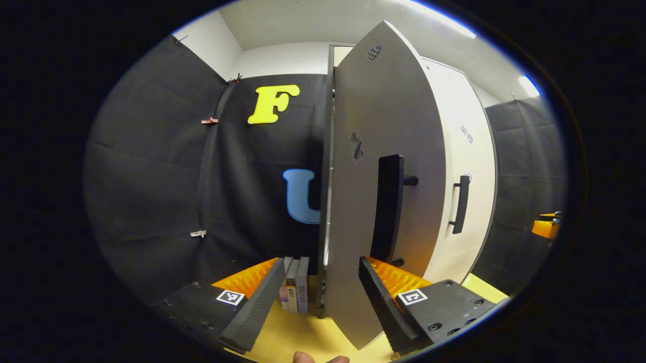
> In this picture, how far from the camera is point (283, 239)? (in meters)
~0.826 meters
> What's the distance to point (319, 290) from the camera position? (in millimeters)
~386 millimeters
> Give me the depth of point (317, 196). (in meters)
~0.836 meters
